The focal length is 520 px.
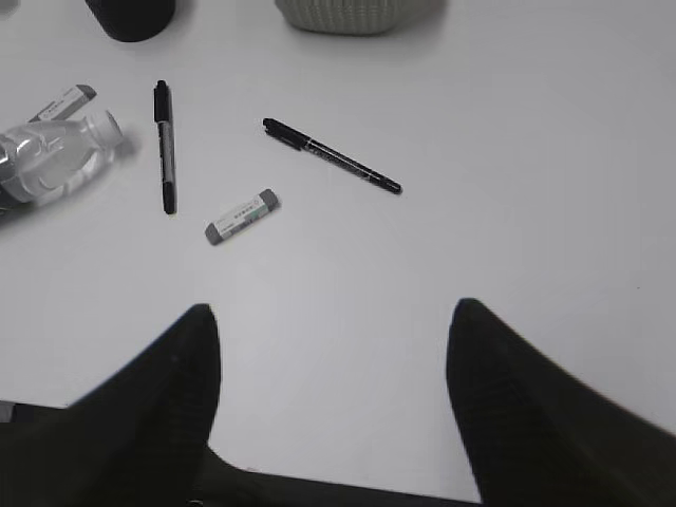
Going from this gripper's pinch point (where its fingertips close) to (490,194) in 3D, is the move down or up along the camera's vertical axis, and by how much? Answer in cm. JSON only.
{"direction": "up", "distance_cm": 5.7}

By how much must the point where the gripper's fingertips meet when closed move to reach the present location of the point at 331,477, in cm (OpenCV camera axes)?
(-0.5, 13.6, 22.3)

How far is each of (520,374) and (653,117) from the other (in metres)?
0.44

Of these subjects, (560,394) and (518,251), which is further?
(518,251)

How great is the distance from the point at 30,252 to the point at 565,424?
1.509 ft

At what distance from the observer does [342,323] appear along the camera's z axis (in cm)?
38.6

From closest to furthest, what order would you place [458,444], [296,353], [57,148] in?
1. [458,444]
2. [296,353]
3. [57,148]

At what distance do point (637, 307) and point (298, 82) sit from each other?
13.23 inches

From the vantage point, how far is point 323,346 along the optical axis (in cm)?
38.0

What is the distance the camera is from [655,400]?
13.77 inches

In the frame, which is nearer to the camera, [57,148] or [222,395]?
[222,395]

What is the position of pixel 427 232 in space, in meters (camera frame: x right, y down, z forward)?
(0.069, -0.001, 0.412)

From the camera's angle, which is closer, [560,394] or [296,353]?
[560,394]

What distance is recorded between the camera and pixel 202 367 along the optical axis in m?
0.10

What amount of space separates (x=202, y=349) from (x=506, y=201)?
0.36 metres

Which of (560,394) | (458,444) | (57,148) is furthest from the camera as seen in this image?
(57,148)

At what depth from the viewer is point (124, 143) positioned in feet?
1.54

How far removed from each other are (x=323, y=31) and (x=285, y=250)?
0.23 metres

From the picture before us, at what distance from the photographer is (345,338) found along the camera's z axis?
38.2 centimetres

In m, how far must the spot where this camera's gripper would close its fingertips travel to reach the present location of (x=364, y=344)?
0.26

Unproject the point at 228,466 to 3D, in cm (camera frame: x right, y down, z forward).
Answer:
(-7.5, 15.7, 35.2)

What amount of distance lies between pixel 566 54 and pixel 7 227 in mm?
512

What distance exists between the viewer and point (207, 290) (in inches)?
15.98

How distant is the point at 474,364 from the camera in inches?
4.00

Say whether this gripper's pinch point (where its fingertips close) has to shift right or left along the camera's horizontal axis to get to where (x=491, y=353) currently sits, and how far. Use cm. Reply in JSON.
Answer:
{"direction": "right", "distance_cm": 2.8}

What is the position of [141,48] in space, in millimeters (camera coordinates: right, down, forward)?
(-197, -183, 516)

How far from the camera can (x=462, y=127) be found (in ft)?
1.48
